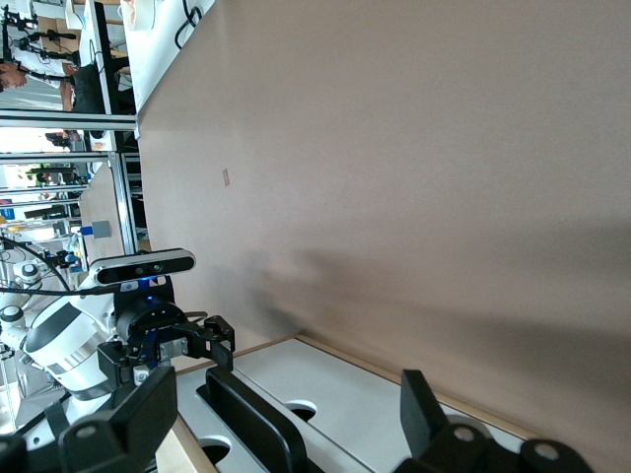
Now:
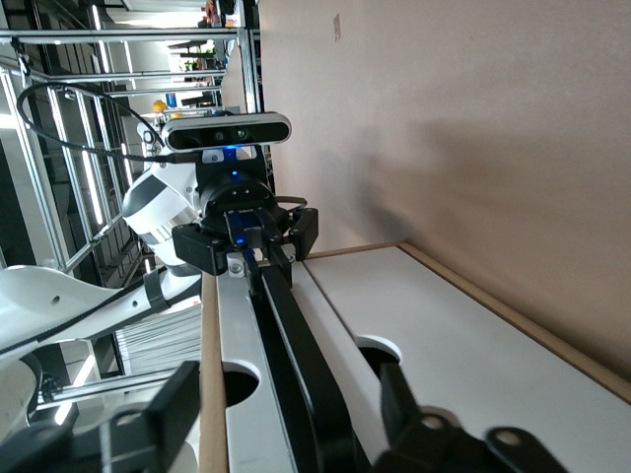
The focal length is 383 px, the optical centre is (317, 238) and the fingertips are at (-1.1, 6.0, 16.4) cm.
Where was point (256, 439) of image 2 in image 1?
out of view
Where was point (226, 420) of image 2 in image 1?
[217, 469]
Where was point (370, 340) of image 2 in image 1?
[294, 404]
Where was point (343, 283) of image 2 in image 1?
[262, 370]
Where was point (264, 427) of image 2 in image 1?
[247, 468]
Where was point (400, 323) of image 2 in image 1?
[311, 389]
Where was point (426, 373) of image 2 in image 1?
[333, 414]
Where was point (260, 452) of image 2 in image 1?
out of view
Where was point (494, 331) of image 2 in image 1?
[370, 382]
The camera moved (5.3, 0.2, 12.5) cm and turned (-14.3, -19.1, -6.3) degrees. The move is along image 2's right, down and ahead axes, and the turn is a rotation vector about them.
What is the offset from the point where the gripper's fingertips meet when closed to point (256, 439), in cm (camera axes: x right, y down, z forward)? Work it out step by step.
Match in image 1: out of view, so can't triangulate
Depth by eye ≈ 15.6 cm
Right of the camera = (x − centre x) × depth ÷ focal length = (256 − 317) × 15.6 ÷ 383 = -2.5 cm
Down from the camera = (y − centre y) × depth ÷ focal length = (439 − 238) × 15.6 ÷ 383 = 8.2 cm
Offset = (right, down, depth) − fingertips = (-2.5, 8.2, 15.6) − (-1.1, 6.0, 16.4) = (-1.4, 2.2, -0.8) cm
Between the fingers? no
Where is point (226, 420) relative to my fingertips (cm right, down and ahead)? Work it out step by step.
Match in image 1: (217, 469)
Lens distortion: small
With the camera's turn undone = (217, 469) rotated by (14.3, 19.1, 6.3) degrees = (334, 344)
Shift in x = 334 − 226 = 108 px
Pixels from centre = 334 − 317 = 17 px
Depth = (focal length × move right − pixels from centre × move ahead) ÷ shift = (383 × 5.3 − 17 × 12.5) ÷ 108 = (2029.9 − 212.5) ÷ 108 = 1817.4 ÷ 108 = 16.8 cm
Right of the camera = (x − centre x) × depth ÷ focal length = (226 − 317) × 16.8 ÷ 383 = -4.0 cm
Down from the camera = (y − centre y) × depth ÷ focal length = (420 − 238) × 16.8 ÷ 383 = 8.0 cm
Offset = (right, down, depth) − fingertips = (-4.0, 8.0, 16.8) − (-1.1, 6.0, 16.4) = (-2.9, 2.0, 0.4) cm
Between the fingers? no
